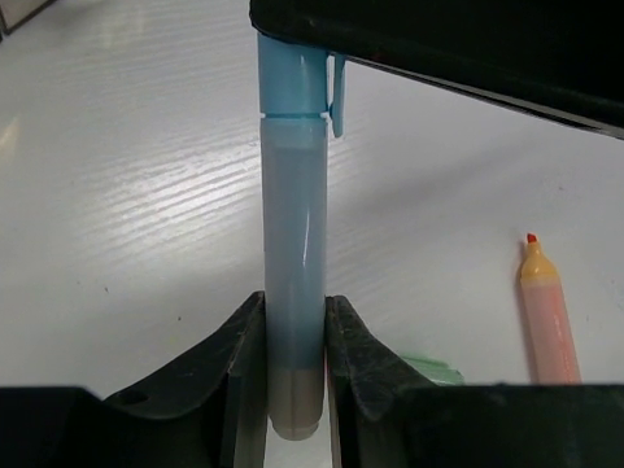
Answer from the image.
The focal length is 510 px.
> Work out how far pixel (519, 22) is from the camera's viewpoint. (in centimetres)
About 8.5 centimetres
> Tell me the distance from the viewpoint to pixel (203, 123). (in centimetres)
About 24.8 centimetres
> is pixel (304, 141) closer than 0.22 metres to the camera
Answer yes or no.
Yes
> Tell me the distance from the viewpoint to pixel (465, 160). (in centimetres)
About 29.6 centimetres
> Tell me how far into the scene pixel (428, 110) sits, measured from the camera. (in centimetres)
About 29.7 centimetres
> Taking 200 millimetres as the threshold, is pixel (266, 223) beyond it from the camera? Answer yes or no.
No
